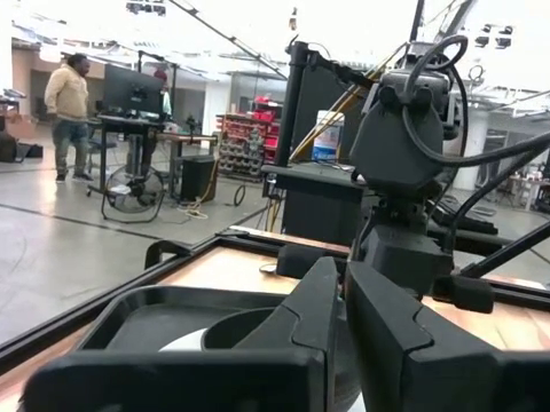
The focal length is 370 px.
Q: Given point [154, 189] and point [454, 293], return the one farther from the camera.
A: Point [154, 189]
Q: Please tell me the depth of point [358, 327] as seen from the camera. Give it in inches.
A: 3.3 inches
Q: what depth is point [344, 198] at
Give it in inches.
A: 39.9 inches
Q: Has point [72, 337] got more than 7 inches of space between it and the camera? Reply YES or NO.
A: YES
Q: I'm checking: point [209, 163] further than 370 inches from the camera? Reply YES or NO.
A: NO
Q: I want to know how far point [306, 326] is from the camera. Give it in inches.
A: 2.5 inches
